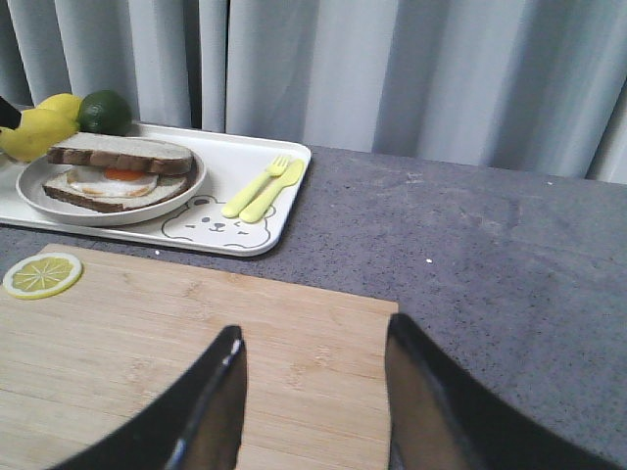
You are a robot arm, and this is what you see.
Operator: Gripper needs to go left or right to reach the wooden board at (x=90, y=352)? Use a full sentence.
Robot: Relative to the end effector, the wooden board at (x=90, y=352) falls on the left.
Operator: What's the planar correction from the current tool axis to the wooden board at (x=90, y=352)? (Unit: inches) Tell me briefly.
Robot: You'd move 6.4 in left and 5.4 in down.
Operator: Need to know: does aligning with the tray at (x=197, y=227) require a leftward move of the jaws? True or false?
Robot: true
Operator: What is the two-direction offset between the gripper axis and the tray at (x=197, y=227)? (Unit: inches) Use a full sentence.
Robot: It's 4.9 in left and 4.4 in down in the gripper's frame.
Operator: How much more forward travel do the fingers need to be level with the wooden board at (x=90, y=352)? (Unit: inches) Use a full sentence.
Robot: Moving straight along its axis, the tool tip reaches the level of the wooden board at (x=90, y=352) after 7.7 in.
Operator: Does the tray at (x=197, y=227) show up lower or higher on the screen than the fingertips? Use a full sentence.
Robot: In the picture, the tray at (x=197, y=227) appears higher than the fingertips.
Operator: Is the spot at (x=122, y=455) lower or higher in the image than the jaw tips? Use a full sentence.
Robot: In the image, the spot at (x=122, y=455) appears lower than the jaw tips.
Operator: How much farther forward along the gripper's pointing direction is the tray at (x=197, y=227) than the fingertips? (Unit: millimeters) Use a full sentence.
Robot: Counting only the direction the gripper points, the tray at (x=197, y=227) is ahead of the jaw tips by 377 mm.
